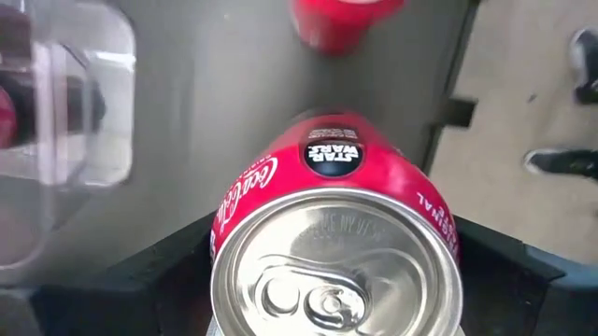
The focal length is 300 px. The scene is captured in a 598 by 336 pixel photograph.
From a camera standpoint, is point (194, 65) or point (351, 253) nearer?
point (351, 253)

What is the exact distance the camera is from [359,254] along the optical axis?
0.235 ft

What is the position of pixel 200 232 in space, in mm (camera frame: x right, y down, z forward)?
(-28, 17, 83)

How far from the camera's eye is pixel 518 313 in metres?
0.066

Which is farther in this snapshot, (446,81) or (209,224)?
(446,81)

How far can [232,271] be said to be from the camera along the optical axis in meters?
0.074

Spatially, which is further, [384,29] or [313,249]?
[384,29]

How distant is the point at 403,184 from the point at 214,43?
0.211 m

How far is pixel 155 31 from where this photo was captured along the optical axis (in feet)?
0.752

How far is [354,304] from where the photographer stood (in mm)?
73

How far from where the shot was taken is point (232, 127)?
0.817ft

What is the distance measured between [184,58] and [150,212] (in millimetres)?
135

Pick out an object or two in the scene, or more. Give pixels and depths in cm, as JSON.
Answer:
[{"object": "red coca-cola can", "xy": [337, 252], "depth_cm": 7.2}]

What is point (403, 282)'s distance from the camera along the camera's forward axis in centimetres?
7.2

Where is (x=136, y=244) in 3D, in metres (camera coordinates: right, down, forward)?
(-0.151, 0.067, 0.275)

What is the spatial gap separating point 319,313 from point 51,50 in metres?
0.169

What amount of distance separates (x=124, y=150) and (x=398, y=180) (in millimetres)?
250

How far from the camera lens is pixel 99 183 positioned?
0.850ft
